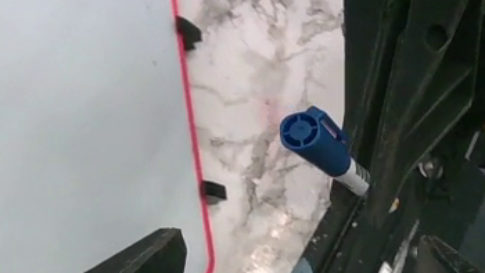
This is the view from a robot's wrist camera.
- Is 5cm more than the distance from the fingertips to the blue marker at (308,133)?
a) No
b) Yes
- b
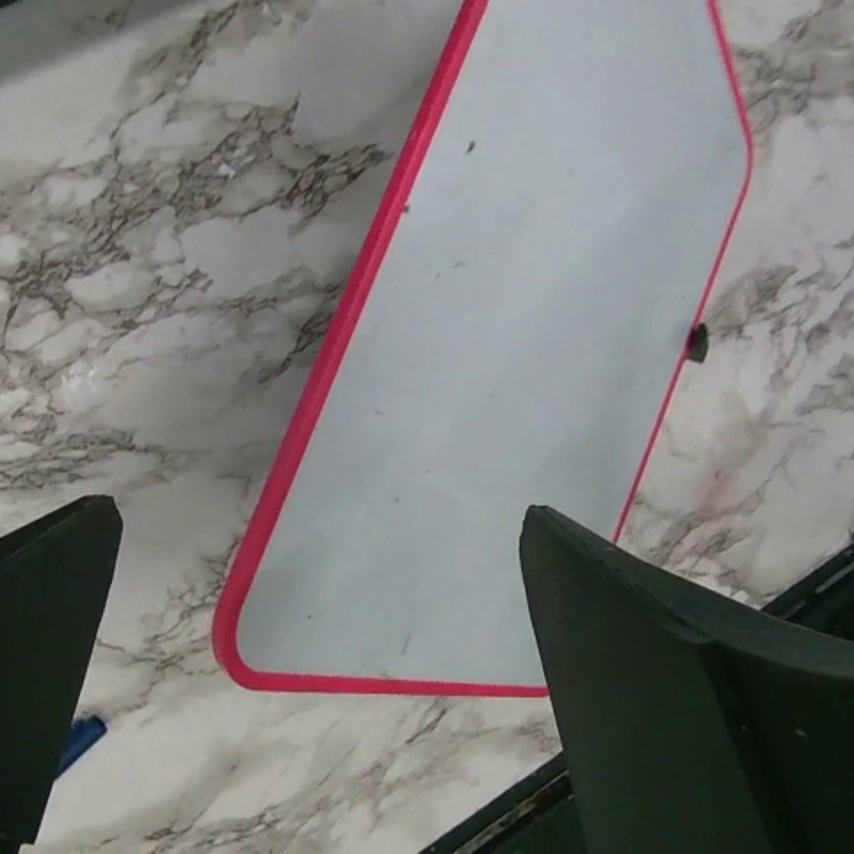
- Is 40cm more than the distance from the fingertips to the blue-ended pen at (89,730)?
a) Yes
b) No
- a
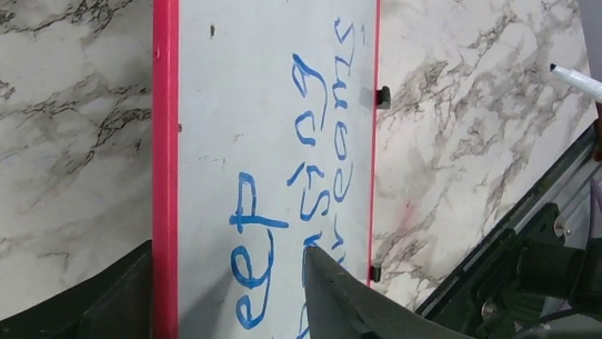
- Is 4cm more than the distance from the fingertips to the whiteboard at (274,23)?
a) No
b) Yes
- a
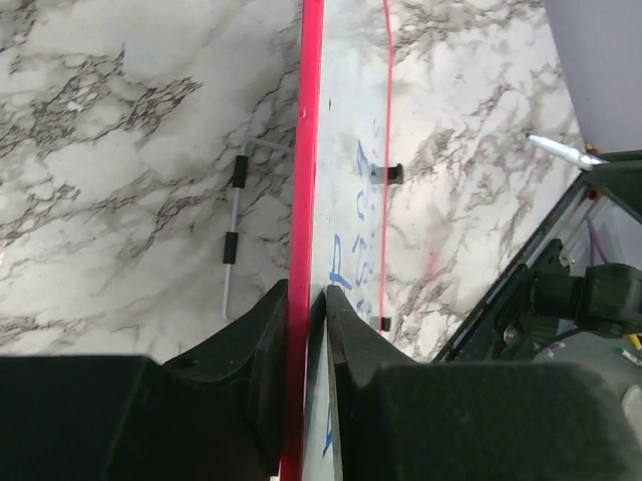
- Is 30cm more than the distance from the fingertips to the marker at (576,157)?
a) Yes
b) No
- a
